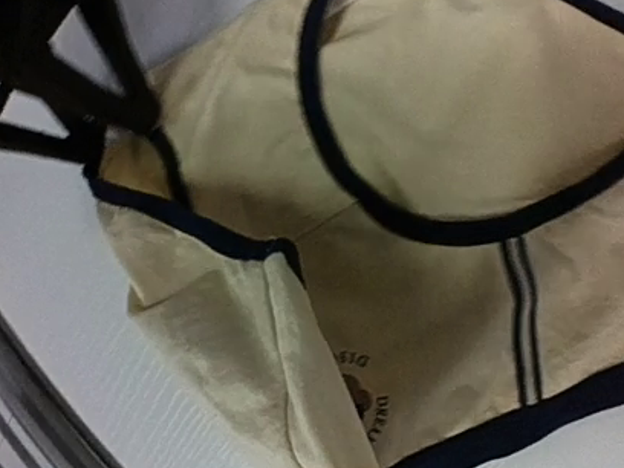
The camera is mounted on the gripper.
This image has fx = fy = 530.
Input: How far is the spot at pixel 600,406 from where the picture was taken?
Output: Roughly 16.2 cm from the viewpoint.
Input: camera to the spot at pixel 303,123 distance pls
Output: The depth is 20.5 cm.
Input: Between the spot at pixel 219,204 and the spot at pixel 303,123, how far is it?
Output: Straight line: 4.8 cm.
